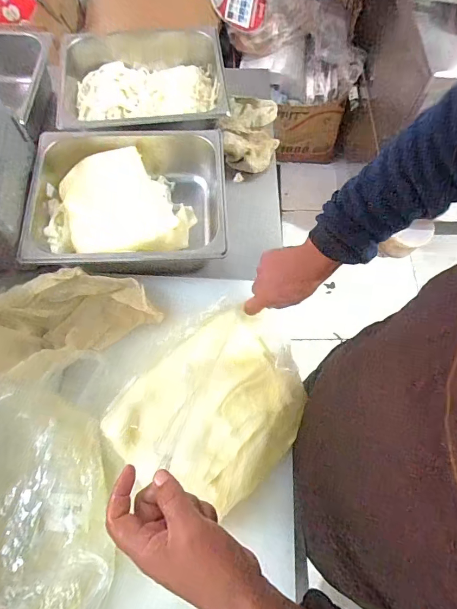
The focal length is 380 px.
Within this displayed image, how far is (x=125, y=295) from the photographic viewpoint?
0.625 metres

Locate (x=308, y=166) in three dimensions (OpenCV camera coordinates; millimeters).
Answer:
(342, -590, 1625)

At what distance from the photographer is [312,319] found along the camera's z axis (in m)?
1.513

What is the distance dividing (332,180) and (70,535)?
5.052 feet

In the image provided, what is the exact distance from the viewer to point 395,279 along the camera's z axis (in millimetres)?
1506

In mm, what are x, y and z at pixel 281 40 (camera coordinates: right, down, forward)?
(187, -924, 1332)

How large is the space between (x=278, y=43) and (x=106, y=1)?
2.201ft

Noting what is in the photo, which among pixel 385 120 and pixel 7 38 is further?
pixel 385 120

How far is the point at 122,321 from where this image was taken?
635mm

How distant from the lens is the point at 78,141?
0.698m

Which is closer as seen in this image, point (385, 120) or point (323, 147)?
point (385, 120)

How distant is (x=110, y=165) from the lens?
0.703m

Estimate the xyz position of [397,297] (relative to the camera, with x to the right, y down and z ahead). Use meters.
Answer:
(0.679, -0.027, 1.528)

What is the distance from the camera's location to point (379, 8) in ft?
4.209

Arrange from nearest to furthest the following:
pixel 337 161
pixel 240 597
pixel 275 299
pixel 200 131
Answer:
pixel 240 597, pixel 275 299, pixel 200 131, pixel 337 161

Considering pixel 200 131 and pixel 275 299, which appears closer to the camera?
pixel 275 299

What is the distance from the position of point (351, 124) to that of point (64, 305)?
4.235 ft

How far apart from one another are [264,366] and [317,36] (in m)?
1.302

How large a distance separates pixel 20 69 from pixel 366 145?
1.208 metres

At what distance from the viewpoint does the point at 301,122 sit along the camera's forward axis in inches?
56.10

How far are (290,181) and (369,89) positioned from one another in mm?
433

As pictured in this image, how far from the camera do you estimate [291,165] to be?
5.337ft

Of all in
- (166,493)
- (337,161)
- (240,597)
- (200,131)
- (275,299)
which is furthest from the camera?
(337,161)
